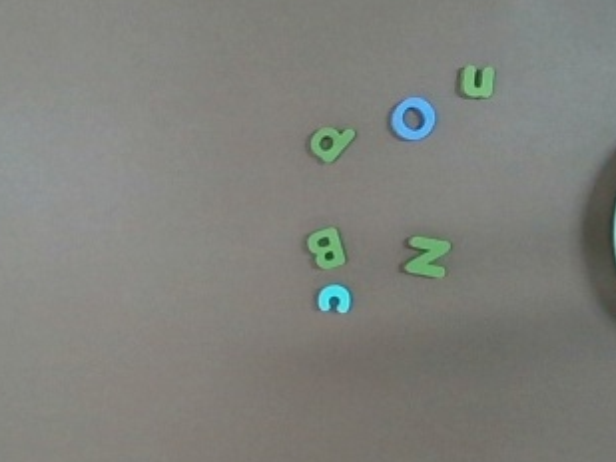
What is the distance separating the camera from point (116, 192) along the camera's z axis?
0.60m

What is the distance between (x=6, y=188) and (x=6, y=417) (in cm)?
18.4

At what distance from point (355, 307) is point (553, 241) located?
0.17 m

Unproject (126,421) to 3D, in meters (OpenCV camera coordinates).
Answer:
(-0.146, 0.153, 0.605)

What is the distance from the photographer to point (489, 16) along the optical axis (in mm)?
631

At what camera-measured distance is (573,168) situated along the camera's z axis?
0.64 metres

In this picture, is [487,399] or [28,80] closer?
[28,80]

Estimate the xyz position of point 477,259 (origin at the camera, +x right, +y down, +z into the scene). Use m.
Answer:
(0.133, 0.024, 0.637)

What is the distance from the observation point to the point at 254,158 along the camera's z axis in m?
0.61

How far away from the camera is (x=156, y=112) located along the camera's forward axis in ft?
1.97

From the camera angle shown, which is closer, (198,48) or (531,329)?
(198,48)

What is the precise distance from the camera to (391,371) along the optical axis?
2.071 feet

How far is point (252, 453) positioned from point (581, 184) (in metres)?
0.34

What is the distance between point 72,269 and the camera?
1.956ft

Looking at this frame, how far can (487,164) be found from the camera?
0.64 meters

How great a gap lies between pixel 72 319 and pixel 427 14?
36.9 centimetres

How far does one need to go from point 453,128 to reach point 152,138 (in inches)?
9.36

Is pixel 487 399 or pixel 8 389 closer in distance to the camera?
pixel 8 389

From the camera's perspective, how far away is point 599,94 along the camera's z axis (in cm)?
64.4

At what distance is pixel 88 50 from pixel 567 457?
506 mm

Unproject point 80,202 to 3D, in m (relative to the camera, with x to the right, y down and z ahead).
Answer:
(-0.180, -0.023, 0.595)
